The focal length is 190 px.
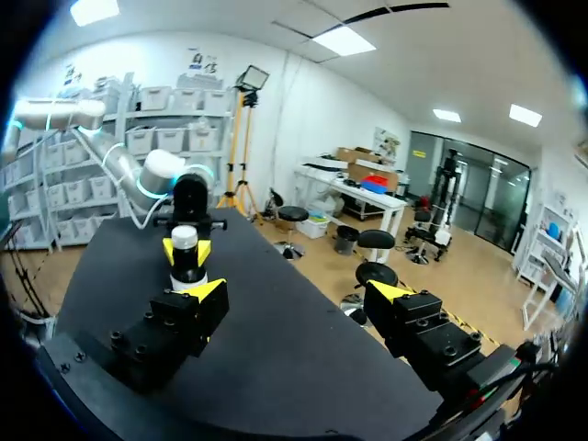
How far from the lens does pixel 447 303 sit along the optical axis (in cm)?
140.4

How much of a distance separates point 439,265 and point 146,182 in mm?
3026

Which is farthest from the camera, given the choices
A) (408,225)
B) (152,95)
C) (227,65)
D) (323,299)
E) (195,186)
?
(408,225)

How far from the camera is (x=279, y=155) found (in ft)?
8.81

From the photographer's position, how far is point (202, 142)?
1.62 m

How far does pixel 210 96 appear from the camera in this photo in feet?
4.89

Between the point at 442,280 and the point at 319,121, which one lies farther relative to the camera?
the point at 319,121

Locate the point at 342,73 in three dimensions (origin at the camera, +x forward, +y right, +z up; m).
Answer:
(2.706, 0.786, 2.554)

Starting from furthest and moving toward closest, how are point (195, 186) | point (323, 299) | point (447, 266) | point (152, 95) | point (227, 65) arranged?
point (447, 266) > point (227, 65) > point (152, 95) > point (323, 299) > point (195, 186)

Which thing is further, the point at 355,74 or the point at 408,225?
the point at 408,225

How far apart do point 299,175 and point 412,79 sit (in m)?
2.47

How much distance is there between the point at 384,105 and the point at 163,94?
4355 mm

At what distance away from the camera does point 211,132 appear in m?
1.62

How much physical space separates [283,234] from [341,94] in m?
2.63

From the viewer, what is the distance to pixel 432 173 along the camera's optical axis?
445.0 cm

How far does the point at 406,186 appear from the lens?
407.4 centimetres

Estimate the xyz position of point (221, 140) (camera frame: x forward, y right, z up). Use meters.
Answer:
(1.831, -0.812, 0.815)

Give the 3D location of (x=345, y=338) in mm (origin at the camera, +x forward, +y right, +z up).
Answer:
(316, 93, -238)

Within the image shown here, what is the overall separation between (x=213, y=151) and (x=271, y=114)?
1085mm

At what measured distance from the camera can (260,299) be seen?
0.40 metres

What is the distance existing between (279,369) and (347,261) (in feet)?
6.24

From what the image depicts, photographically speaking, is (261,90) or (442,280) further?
(261,90)

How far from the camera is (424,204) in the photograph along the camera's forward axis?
4650 millimetres
